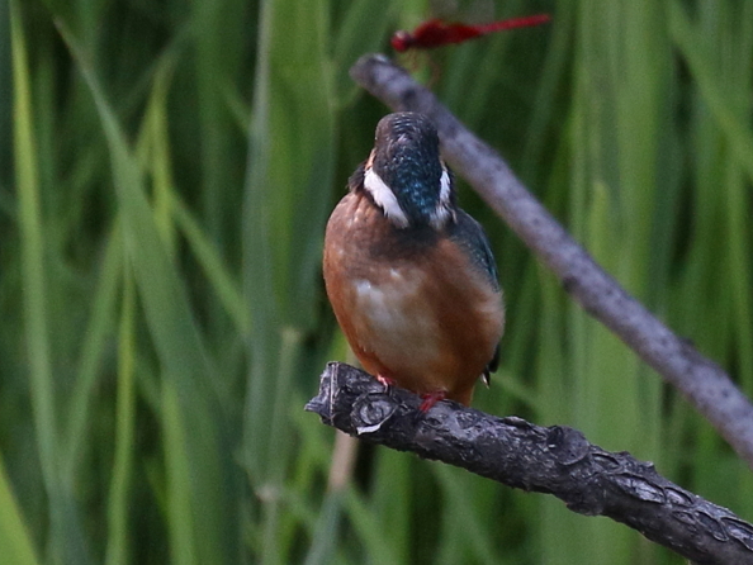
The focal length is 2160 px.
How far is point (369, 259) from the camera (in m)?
0.44
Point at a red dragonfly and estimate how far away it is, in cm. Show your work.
Position in the image: (454, 28)
Edge pixels: (389, 38), (550, 17)
Size in pixels = sqrt((550 - 389)^2 + (38 - 17)^2) = 162 px
Real size ≈ 4.3 cm
Distance from the camera = focal length * real size / size in pixels = 2160 * 4.3 / 162 = 57.3 cm
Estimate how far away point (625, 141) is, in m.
0.51
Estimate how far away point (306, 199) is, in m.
0.48
